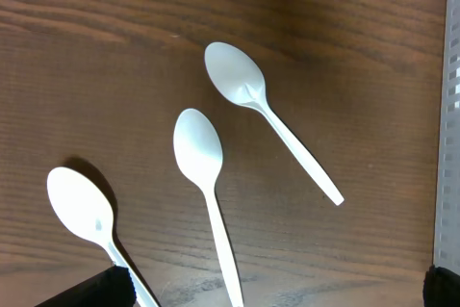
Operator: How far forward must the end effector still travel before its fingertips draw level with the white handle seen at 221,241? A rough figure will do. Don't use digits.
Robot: thirteen centimetres
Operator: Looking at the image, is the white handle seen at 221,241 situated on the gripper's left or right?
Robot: left
